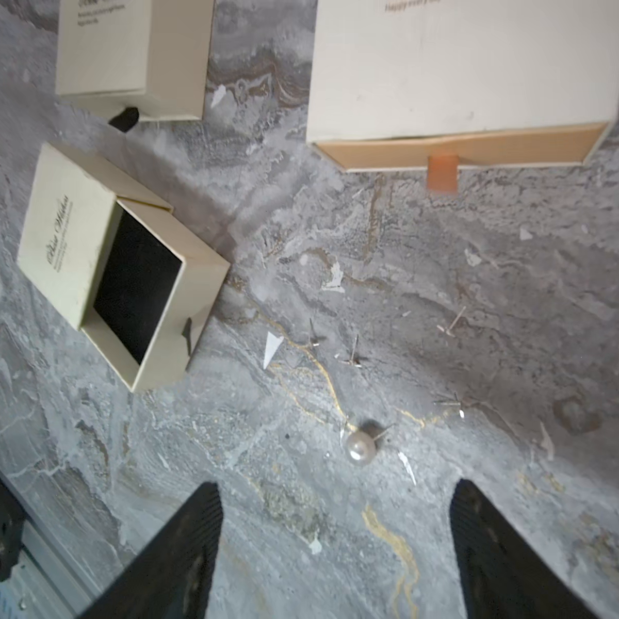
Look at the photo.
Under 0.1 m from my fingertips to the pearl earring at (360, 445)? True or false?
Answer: True
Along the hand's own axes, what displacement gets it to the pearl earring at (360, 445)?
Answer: Right: 0.009 m, down: 0.030 m, forward: 0.047 m
